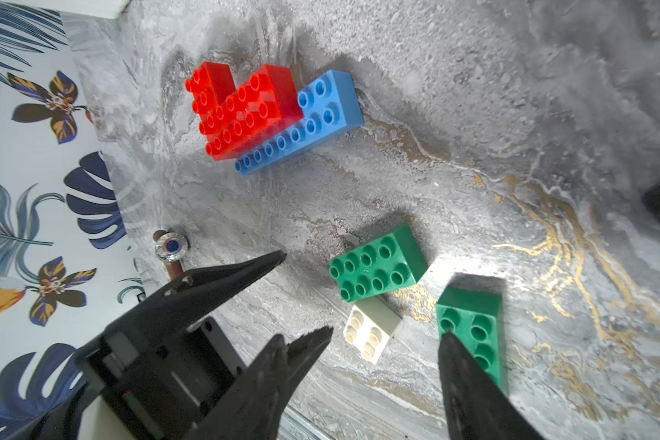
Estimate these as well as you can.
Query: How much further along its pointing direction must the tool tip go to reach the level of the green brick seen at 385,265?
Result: 5.8 cm.
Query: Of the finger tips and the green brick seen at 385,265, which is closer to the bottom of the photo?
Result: The finger tips.
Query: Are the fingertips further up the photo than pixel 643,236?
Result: No.
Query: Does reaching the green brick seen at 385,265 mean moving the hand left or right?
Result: Right.
